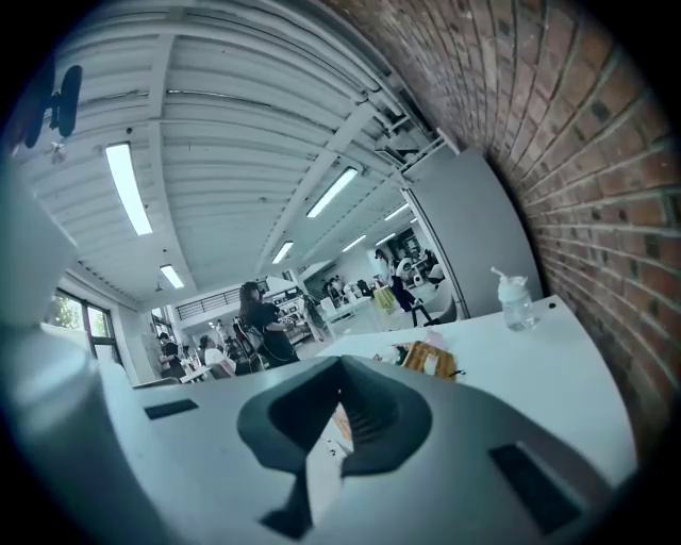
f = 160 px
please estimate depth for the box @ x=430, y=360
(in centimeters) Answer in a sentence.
The box @ x=430, y=360 lies at roughly 40.4cm from the camera.
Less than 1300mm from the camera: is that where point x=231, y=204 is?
No.
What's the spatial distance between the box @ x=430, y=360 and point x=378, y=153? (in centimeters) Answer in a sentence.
The Euclidean distance from the box @ x=430, y=360 to point x=378, y=153 measures 318.2cm.
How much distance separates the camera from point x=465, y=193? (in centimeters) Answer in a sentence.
From where the picture was taken, point x=465, y=193 is about 75.2cm away.
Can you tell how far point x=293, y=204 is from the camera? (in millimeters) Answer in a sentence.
In this image, the depth of point x=293, y=204 is roughly 2697mm.
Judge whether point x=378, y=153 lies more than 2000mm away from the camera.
Yes.
